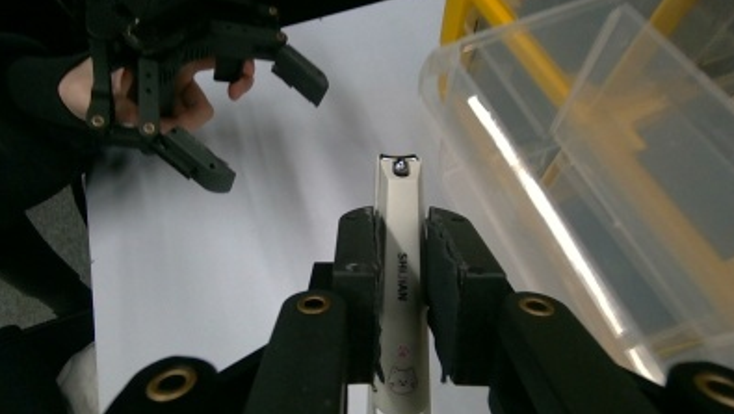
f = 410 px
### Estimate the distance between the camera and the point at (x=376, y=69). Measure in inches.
15.8 inches.

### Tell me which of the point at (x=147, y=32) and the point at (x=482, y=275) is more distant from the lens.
The point at (x=147, y=32).

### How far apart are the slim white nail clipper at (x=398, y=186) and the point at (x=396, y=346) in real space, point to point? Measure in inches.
1.3 inches.

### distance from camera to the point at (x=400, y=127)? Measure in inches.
14.5 inches.

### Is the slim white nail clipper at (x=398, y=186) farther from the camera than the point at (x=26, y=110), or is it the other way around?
The point at (x=26, y=110).

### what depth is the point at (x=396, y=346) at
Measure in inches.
3.3 inches.

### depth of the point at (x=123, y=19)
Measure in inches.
8.2 inches.

